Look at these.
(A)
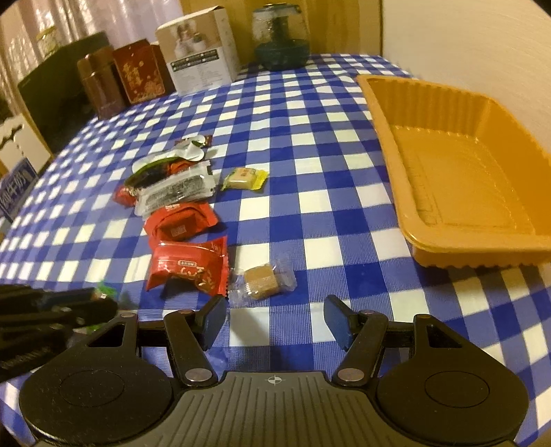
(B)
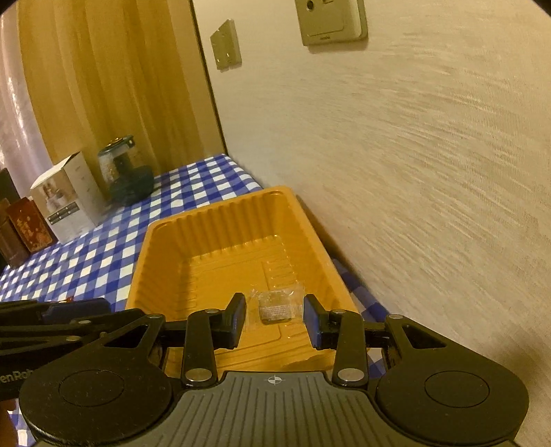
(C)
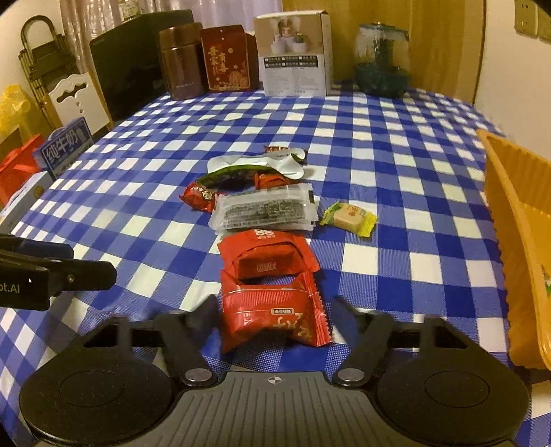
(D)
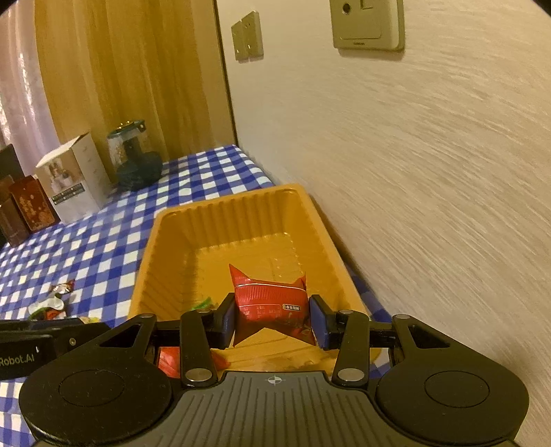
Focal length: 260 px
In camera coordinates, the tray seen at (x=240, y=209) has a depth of 37 cm.
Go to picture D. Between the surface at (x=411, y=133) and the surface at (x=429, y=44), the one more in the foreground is the surface at (x=429, y=44).
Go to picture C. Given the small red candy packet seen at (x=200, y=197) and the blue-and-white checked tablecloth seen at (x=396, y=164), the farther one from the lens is the blue-and-white checked tablecloth.
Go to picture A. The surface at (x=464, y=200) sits 21 cm from the camera.
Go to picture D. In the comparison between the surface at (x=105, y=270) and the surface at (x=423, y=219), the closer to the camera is the surface at (x=423, y=219).
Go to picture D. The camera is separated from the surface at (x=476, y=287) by 14 cm.
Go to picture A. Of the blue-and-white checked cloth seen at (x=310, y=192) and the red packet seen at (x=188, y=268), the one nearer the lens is the red packet.
